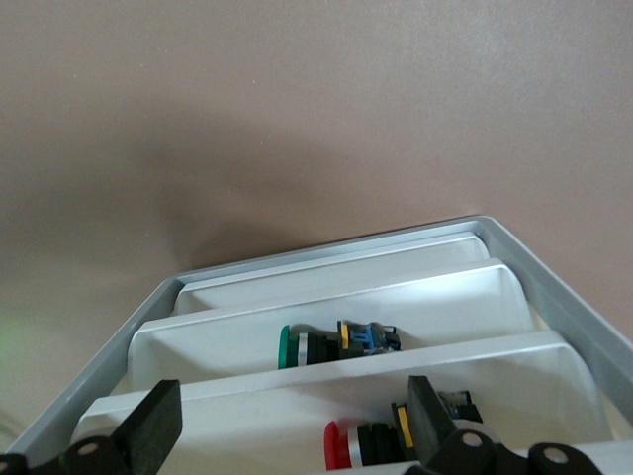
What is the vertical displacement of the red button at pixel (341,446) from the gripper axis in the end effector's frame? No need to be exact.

Down 0.04 m.

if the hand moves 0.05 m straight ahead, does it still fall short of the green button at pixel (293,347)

Yes.

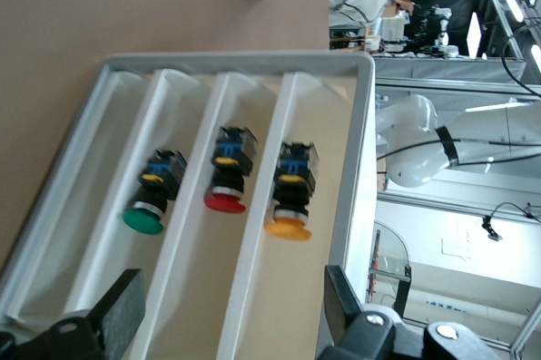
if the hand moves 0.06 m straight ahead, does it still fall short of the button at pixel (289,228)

Yes.

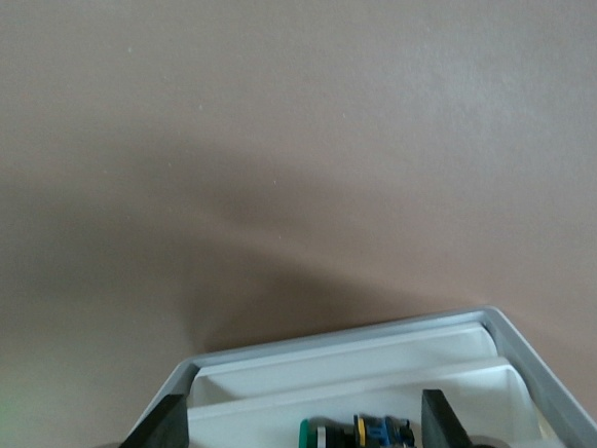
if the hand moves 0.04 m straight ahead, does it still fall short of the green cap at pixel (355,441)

Yes.

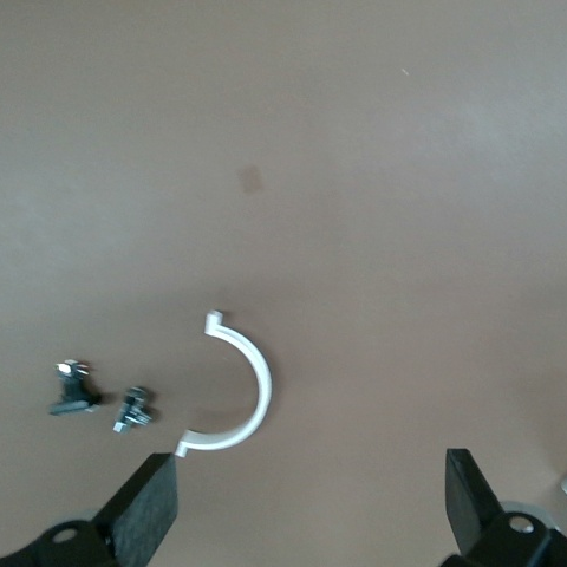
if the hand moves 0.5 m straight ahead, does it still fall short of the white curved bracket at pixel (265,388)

No.

